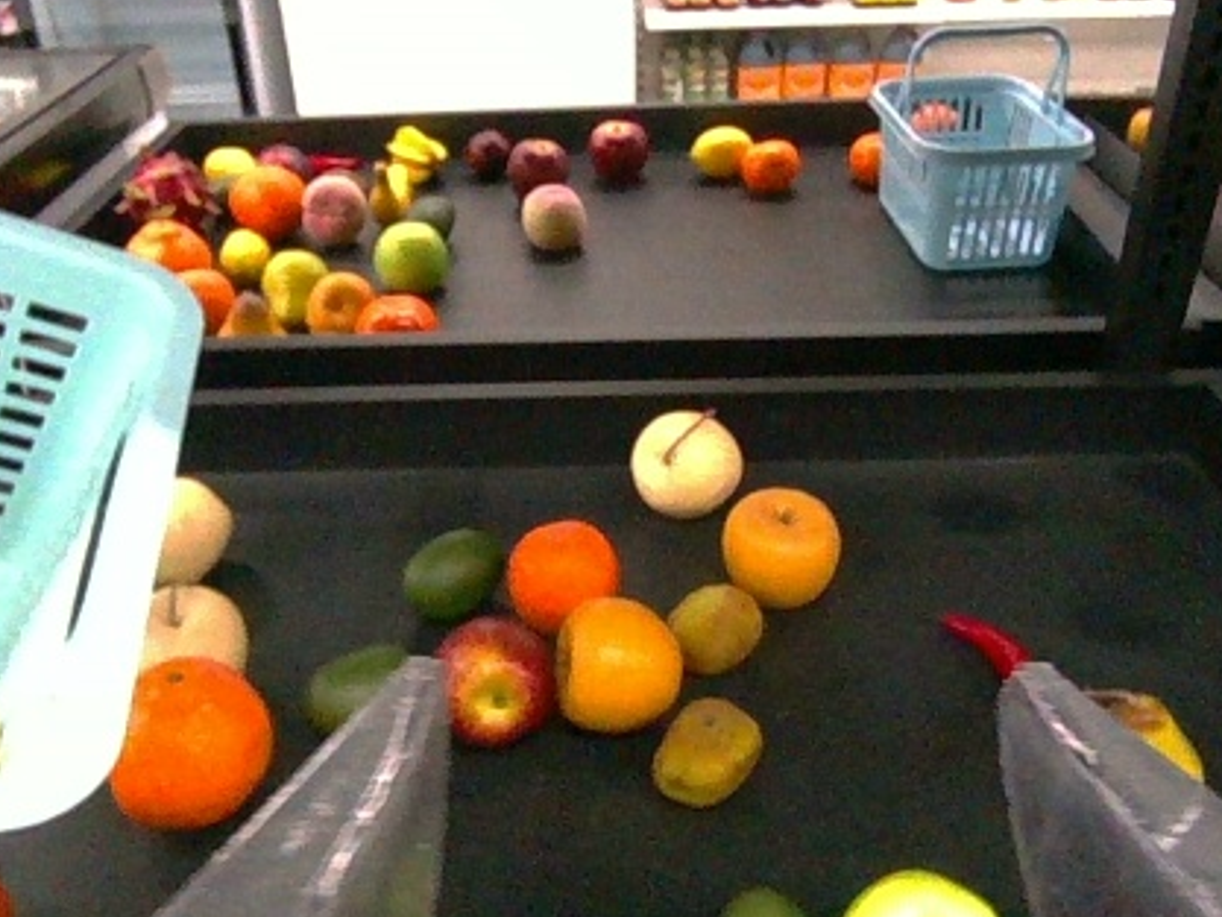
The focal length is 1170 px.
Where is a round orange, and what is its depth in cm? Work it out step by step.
Pixel: (613, 648)
Edges: (619, 599), (619, 730)
Size in the image = 730 - 599 = 131 px
Physical size: about 8.4 cm
Distance = focal length * physical size / size in the image = 1170 * 8.4 / 131 = 75.0 cm
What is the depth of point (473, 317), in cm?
128.3
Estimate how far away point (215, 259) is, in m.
1.41
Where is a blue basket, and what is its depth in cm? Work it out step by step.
Pixel: (974, 191)
Edges: (884, 156), (1092, 140)
Size in the image = sqrt((1092 - 884)^2 + (156 - 140)^2) = 209 px
Physical size: about 23.9 cm
Distance = focal length * physical size / size in the image = 1170 * 23.9 / 209 = 133.8 cm
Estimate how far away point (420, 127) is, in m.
1.72
